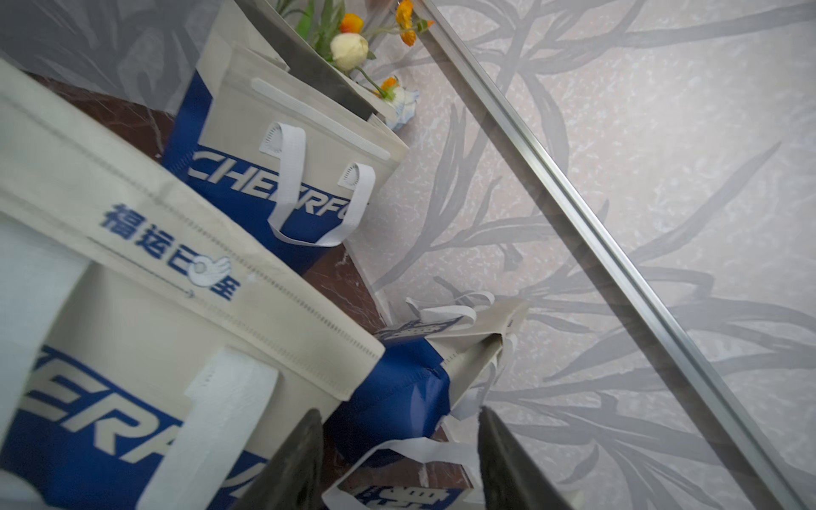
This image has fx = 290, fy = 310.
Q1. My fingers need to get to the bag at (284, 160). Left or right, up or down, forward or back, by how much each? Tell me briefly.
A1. That's 105 mm left, 45 mm up and 205 mm forward.

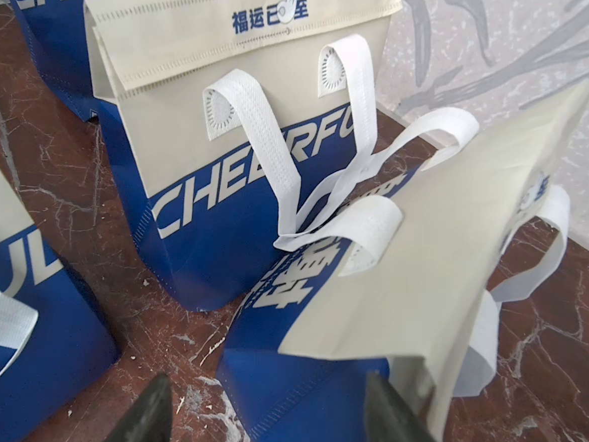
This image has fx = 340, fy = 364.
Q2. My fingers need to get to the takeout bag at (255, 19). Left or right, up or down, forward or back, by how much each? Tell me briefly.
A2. That's 7 mm left, 85 mm up and 130 mm forward.

